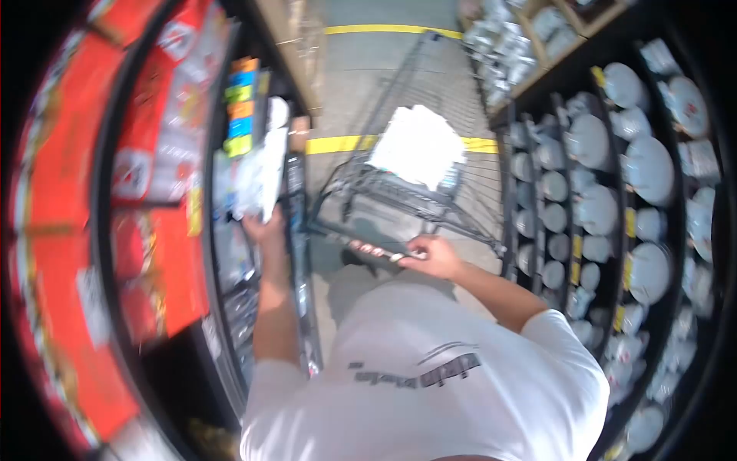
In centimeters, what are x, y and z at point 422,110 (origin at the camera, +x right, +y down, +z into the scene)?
(22.8, -55.6, 91.1)

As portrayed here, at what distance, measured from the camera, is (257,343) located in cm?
37.3

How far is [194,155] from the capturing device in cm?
36.5

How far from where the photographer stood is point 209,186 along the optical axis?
0.412m

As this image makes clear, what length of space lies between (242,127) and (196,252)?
1.380 feet

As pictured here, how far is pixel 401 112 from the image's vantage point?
0.906m

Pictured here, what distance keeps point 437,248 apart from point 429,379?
29.0 centimetres

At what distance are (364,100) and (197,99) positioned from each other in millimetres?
1211

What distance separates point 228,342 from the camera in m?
0.435

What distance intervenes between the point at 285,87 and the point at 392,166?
615mm

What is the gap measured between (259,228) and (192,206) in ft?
0.516

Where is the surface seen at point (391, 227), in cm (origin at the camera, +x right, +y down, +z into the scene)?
(12.2, -5.4, 133.3)

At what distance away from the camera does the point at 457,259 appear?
0.457m

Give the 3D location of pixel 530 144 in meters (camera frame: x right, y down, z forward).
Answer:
(0.886, -0.509, 1.007)

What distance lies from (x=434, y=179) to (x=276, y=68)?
82.6cm

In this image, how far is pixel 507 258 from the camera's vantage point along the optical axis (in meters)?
1.368

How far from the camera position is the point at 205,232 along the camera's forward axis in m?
0.407

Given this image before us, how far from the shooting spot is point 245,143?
24.43 inches
